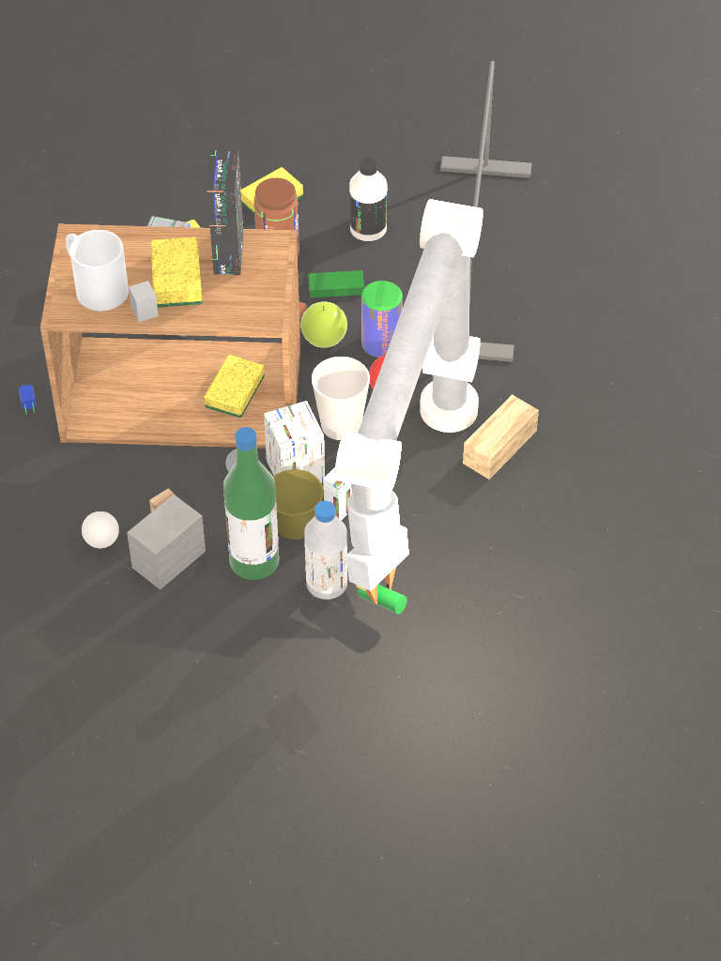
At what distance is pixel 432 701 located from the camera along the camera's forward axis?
311.4 centimetres

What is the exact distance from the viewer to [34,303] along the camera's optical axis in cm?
360.1

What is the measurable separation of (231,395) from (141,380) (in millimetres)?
162

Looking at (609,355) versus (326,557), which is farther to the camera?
(609,355)

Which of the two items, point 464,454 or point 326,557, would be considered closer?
point 326,557

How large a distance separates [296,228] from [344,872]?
1.17 m

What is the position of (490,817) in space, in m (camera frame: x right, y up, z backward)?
(0.182, -0.473, -2.995)

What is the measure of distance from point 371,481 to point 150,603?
48.4 centimetres

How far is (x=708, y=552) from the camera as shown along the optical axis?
3.28 metres

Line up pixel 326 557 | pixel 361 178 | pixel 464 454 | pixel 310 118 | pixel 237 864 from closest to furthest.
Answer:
pixel 237 864, pixel 326 557, pixel 464 454, pixel 361 178, pixel 310 118

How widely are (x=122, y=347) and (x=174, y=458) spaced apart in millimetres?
247

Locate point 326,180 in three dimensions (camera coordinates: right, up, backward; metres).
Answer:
(-0.061, 0.531, -3.782)

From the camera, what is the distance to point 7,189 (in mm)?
3771

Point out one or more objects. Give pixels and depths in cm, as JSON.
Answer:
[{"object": "block", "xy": [143, 301], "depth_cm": 317.6}, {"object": "box", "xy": [166, 541], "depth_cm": 317.8}]

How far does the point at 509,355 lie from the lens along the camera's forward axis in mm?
3512

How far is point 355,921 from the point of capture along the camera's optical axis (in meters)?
2.90

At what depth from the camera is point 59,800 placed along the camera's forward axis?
301.4cm

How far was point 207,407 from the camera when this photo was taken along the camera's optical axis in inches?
135.63
